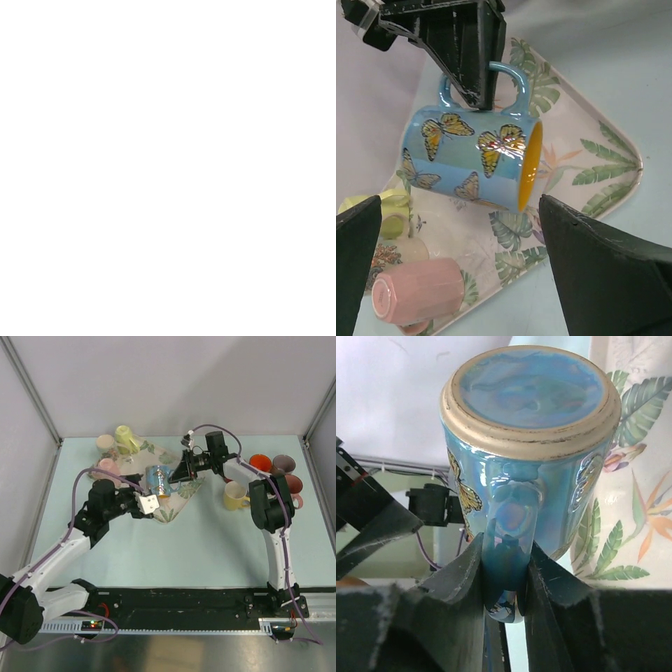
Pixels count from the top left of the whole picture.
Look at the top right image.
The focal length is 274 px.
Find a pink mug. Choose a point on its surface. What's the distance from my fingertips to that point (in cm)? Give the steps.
Where the fingertips would meet: at (460, 202), depth ≈ 14.9 cm
Pink mug: at (416, 299), depth ≈ 34.3 cm
Ahead = object depth - fingertip depth = 34.3 - 14.9 = 19.4 cm
Right of the fingertips ≈ -5.8 cm
Down from the fingertips ≈ 14.5 cm
Straight-line distance = sqrt(ahead^2 + right^2 + down^2) = sqrt(19.4^2 + (-5.8)^2 + 14.5^2) = 24.9 cm
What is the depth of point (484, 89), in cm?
22.4
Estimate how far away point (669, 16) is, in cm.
27.6
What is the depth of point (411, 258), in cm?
44.3
